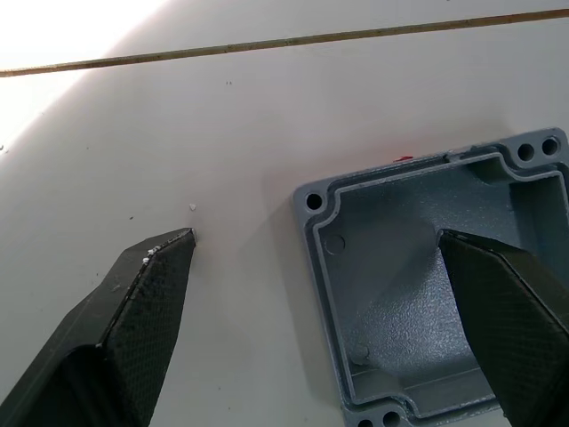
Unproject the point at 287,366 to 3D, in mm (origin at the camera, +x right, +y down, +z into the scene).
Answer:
(1, 46, 105)

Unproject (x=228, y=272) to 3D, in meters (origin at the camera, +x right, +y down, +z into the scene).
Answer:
(-0.017, 0.018, 0.106)

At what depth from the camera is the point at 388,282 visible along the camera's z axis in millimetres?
105

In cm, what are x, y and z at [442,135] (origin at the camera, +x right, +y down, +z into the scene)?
(4.9, -2.4, 11.0)

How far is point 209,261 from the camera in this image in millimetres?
106

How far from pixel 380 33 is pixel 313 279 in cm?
8.1

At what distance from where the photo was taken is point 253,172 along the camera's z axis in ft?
0.353

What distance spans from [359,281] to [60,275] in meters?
0.090

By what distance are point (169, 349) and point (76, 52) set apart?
0.304ft

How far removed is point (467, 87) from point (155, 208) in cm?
10.4

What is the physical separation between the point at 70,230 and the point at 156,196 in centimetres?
2.8

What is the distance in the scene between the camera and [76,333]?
57 millimetres

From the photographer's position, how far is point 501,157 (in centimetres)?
9.5

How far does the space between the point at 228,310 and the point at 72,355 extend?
54 mm

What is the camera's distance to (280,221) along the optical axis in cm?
10.8

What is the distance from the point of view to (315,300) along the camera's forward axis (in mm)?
107

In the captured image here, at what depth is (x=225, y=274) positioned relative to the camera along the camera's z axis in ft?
0.348

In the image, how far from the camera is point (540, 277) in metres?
0.066
